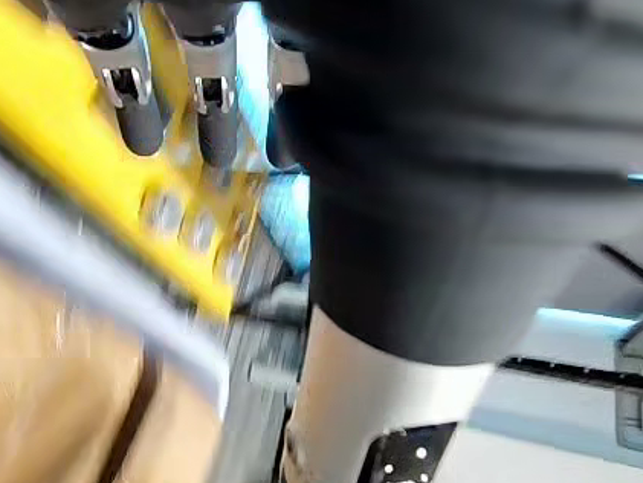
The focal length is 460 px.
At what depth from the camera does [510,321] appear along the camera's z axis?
0.249ft

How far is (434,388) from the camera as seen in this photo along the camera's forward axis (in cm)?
8.1

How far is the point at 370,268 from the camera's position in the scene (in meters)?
0.070

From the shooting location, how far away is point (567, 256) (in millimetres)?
70

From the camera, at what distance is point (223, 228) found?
75.6 centimetres

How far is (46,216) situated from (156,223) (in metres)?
0.414

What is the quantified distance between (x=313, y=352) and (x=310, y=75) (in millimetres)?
51

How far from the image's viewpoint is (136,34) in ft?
0.419

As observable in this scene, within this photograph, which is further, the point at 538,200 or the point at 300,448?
the point at 300,448

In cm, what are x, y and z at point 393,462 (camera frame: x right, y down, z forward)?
(1.4, 4.4, 9.2)

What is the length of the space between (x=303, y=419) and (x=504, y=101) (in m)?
0.073

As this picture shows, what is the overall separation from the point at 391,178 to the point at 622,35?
1.06 inches

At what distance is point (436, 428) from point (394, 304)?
3.4 cm

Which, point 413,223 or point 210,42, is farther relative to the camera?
point 210,42

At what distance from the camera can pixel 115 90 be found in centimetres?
13.9

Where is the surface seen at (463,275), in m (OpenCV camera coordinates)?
(0.020, 0.005, 0.067)

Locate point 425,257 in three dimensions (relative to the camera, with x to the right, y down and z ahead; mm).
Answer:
(14, 2, 66)

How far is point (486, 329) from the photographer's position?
0.075m

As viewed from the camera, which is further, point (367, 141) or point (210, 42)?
point (210, 42)

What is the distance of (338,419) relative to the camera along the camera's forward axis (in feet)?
0.291

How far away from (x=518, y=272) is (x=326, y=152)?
3.2cm

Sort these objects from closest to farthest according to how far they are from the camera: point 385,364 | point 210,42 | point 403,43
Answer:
1. point 403,43
2. point 385,364
3. point 210,42

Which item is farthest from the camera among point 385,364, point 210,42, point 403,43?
point 210,42
